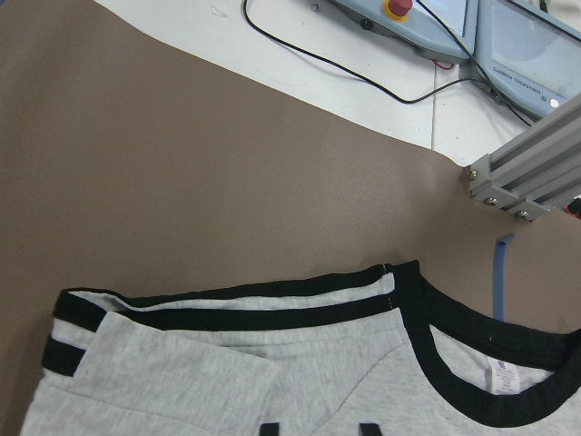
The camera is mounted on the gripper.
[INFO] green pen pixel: green pen not visible
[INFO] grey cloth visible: Y
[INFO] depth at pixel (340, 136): 33.0 centimeters
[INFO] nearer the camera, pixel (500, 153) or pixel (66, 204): pixel (66, 204)
